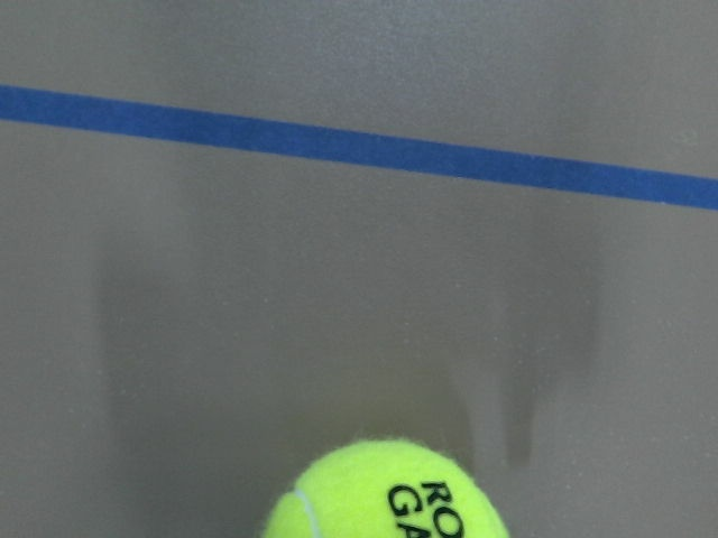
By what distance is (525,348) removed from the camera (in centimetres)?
17.3

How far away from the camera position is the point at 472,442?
17.5 cm

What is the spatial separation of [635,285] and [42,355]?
193 mm

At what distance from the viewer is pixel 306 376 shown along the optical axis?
168 mm

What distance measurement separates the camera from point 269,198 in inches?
6.37

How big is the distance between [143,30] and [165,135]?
0.031 m

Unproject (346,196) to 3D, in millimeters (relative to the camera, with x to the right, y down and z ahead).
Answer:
(-4, -22, 163)

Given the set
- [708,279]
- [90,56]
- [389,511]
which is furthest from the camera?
[708,279]

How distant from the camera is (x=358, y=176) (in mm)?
163

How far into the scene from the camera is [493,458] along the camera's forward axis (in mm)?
176

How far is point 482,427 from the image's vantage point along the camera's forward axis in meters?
0.175

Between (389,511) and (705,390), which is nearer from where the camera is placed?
(389,511)

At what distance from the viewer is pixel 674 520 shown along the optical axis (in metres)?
0.184

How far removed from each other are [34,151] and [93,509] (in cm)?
11.5

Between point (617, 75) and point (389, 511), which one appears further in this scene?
point (617, 75)

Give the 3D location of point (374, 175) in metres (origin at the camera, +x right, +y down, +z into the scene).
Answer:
(0.005, -0.029, 0.163)

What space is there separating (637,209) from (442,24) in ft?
0.287

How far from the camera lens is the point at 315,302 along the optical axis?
16.6cm

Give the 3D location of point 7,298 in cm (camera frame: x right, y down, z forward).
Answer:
(-10.8, 1.0, 15.9)

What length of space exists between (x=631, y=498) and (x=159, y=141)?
19.8 centimetres

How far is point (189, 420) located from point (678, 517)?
0.571 feet

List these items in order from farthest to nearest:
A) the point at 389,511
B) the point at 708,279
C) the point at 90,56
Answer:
1. the point at 708,279
2. the point at 90,56
3. the point at 389,511

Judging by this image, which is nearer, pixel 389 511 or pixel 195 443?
pixel 389 511
